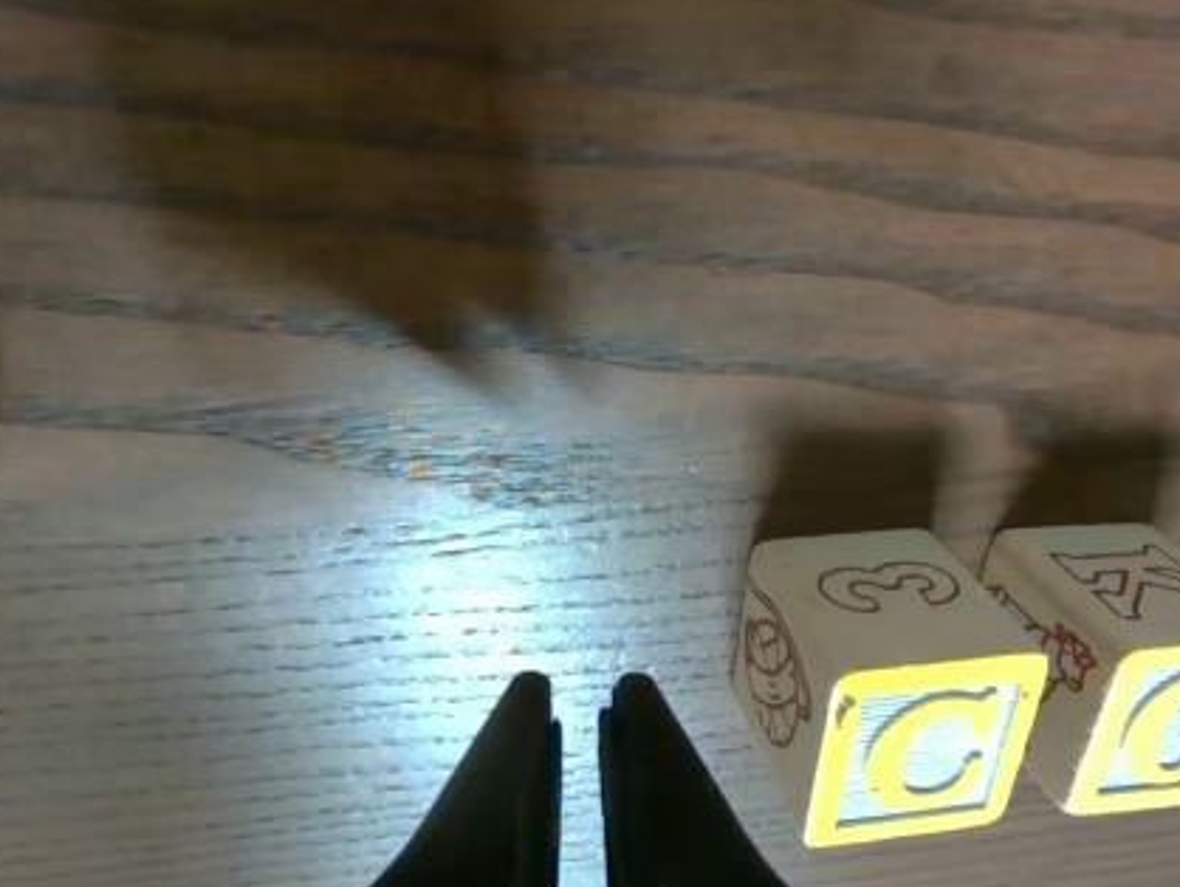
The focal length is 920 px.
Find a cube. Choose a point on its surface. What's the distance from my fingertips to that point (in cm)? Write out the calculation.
Where the fingertips would meet: pixel (564, 724), depth ~ 9.5 cm
Cube: pixel (890, 670), depth ~ 11.2 cm
Ahead = object depth - fingertip depth = 11.2 - 9.5 = 1.7 cm
Right of the fingertips ~ 4.0 cm
Down from the fingertips ~ -0.1 cm
Distance = sqrt(ahead**2 + right**2 + down**2) = sqrt(1.7**2 + 4.0**2 + (-0.1)**2) = 4.3 cm
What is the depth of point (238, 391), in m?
0.11
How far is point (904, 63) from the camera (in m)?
0.11
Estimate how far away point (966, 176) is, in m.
0.12
